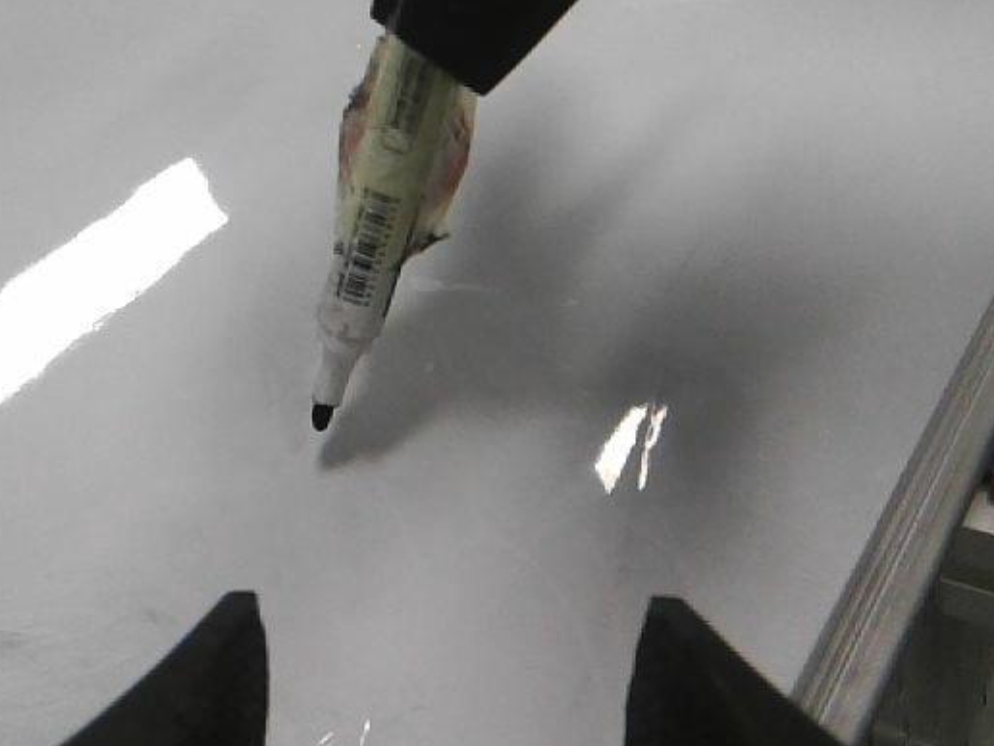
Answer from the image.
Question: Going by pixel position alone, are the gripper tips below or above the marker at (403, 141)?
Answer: below

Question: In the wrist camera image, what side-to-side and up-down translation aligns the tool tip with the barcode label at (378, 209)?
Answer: 0.5 in left, 1.5 in up

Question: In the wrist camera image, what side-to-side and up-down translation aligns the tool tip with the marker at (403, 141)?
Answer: 0.3 in left, 2.1 in up

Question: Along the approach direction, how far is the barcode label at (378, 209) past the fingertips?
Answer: around 3.8 in

